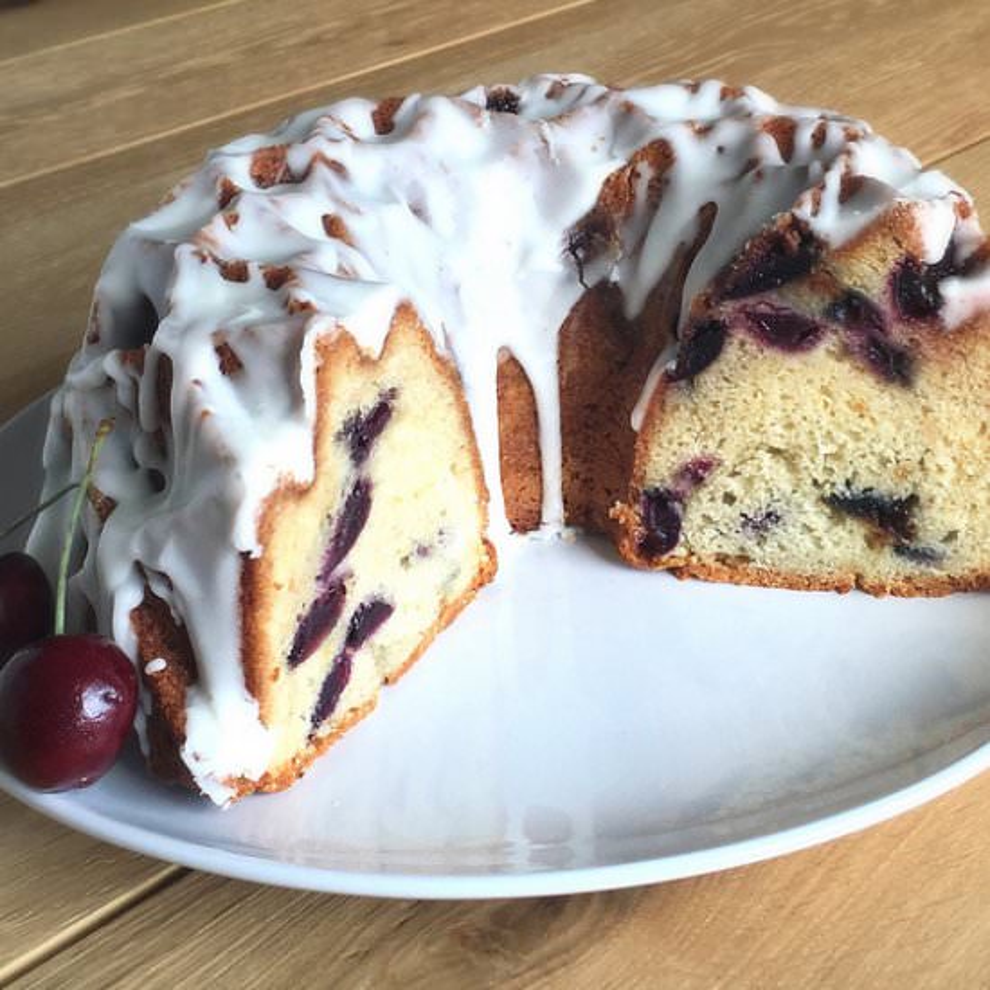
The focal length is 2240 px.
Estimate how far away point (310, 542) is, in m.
0.393
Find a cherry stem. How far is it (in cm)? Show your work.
Location: (76, 521)
Edge pixels: (56, 634), (101, 420)
Span in pixels = √((101 − 56)² + (634 − 420)²) = 219 px
Actual span ≈ 3.8 cm
Distance = focal length × actual span / span in pixels = 2240 × 3.8 / 219 = 38.9 cm
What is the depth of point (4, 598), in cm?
39.5
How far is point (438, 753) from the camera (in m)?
0.403
